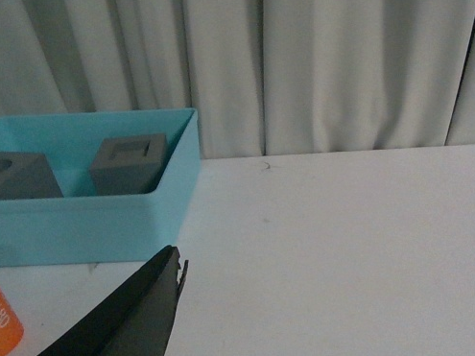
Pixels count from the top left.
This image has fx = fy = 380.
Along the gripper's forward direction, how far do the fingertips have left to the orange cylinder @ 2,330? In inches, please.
5.9 inches ahead.
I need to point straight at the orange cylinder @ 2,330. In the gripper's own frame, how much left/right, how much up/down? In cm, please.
Go 27.4 centimetres to the left and 24.2 centimetres down.
